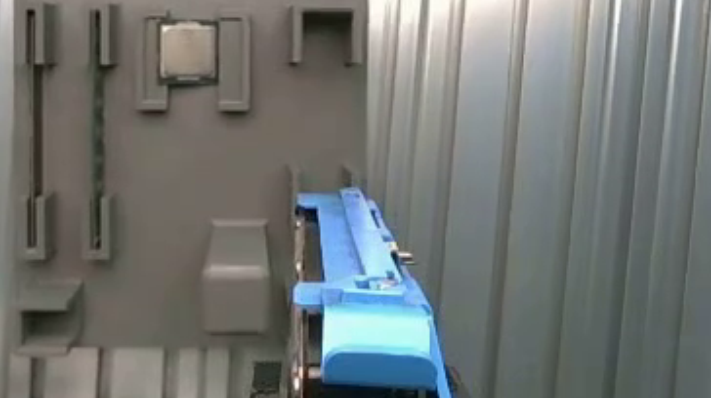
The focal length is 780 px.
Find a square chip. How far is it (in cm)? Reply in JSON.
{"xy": [186, 49], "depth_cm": 44.6}
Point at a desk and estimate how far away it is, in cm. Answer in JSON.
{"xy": [614, 205], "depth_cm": 48.5}
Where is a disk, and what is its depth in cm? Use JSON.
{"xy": [370, 342], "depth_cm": 11.4}
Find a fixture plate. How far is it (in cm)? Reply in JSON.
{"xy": [194, 166], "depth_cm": 45.7}
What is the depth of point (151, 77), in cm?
44.5
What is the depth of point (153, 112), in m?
0.453
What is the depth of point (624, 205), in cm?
48.6
